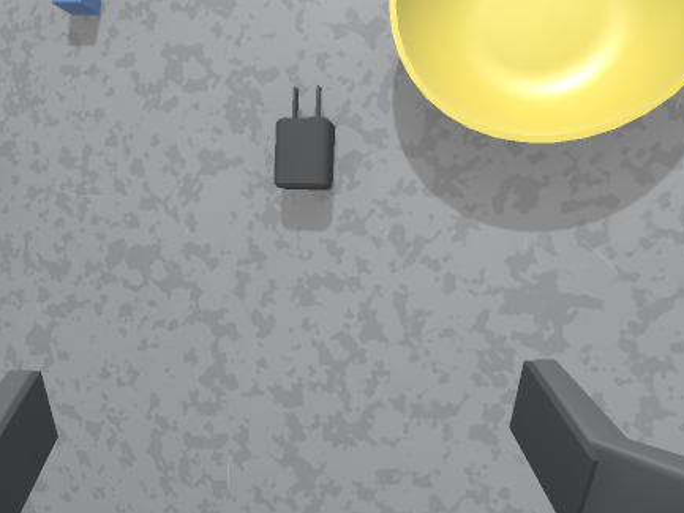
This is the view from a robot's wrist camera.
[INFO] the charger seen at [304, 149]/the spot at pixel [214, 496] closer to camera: the charger seen at [304, 149]
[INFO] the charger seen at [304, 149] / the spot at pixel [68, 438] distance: 24.6 cm
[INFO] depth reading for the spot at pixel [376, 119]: 28.8 cm
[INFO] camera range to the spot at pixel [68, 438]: 33.5 cm
